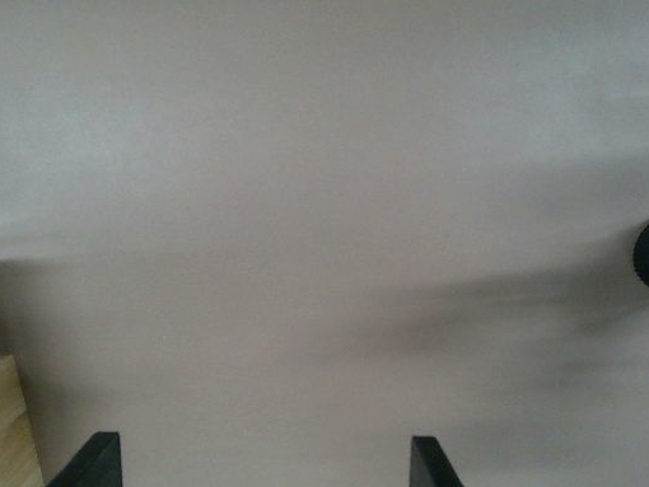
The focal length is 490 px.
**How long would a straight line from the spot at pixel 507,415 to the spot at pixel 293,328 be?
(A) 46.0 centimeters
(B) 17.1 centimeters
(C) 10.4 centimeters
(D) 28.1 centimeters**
D

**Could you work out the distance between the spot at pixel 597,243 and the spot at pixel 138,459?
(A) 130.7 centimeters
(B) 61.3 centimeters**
B

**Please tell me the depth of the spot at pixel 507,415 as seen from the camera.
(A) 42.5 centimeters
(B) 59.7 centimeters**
B

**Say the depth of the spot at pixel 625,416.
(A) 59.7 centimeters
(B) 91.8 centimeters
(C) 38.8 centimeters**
A

